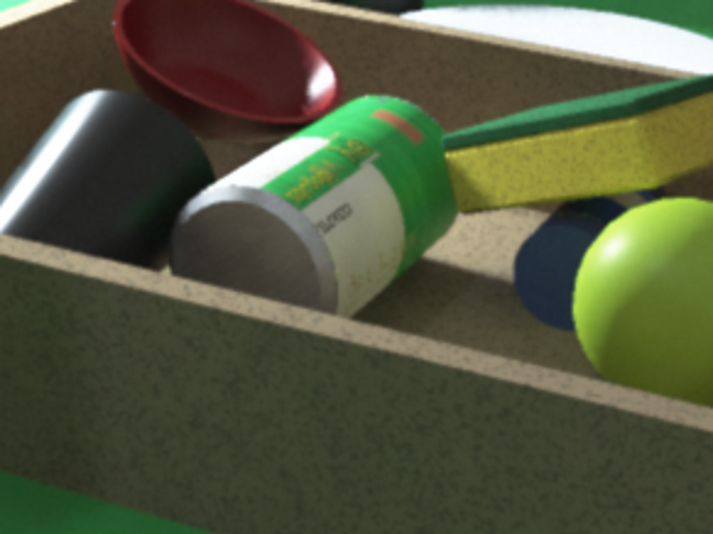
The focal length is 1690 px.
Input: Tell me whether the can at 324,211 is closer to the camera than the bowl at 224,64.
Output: Yes
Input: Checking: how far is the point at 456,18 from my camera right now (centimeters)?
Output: 98.2 cm
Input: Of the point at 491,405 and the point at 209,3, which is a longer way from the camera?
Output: The point at 209,3
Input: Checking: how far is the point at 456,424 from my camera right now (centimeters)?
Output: 45.5 cm
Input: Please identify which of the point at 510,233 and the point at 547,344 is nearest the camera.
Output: The point at 547,344
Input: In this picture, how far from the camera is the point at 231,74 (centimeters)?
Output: 70.3 cm
